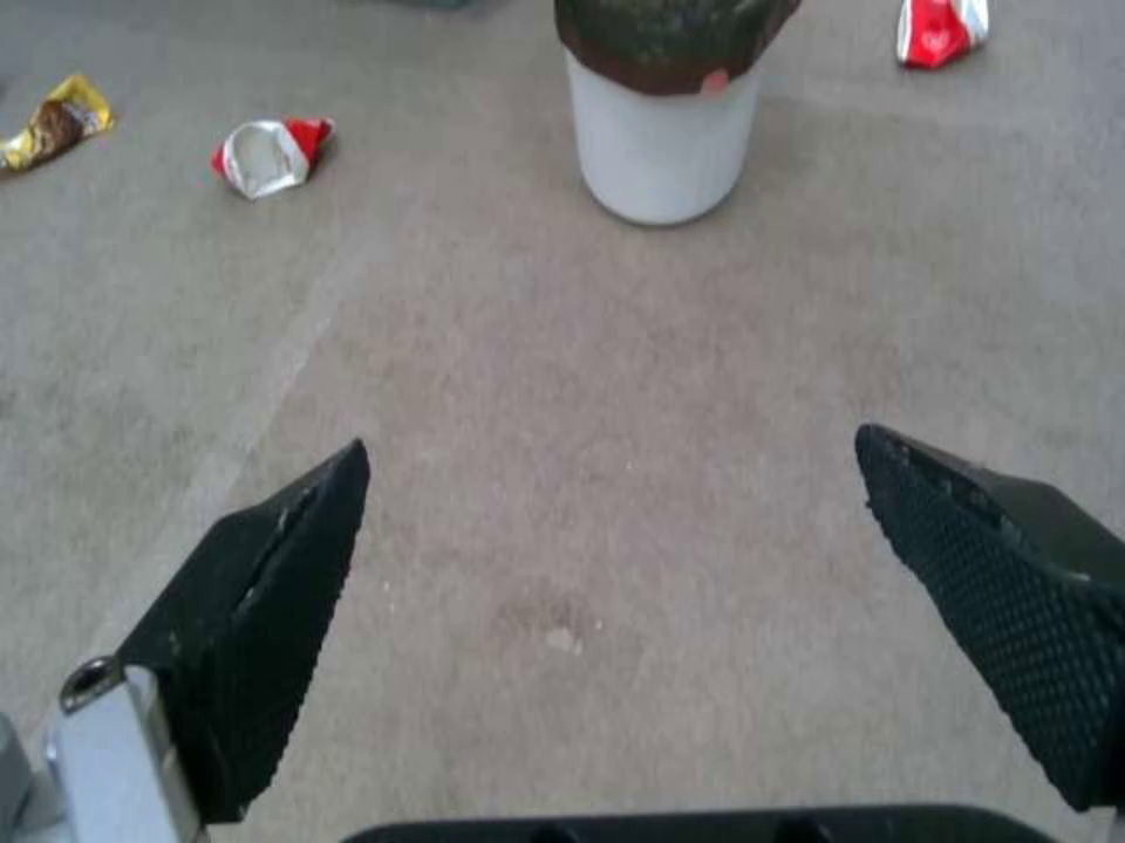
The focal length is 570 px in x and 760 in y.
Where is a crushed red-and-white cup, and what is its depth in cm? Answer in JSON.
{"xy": [267, 156], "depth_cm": 79.5}
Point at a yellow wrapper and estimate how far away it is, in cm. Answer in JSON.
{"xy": [76, 112], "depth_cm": 93.1}
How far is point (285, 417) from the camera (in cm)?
61.6
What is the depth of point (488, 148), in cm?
80.8
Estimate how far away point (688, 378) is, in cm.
58.6
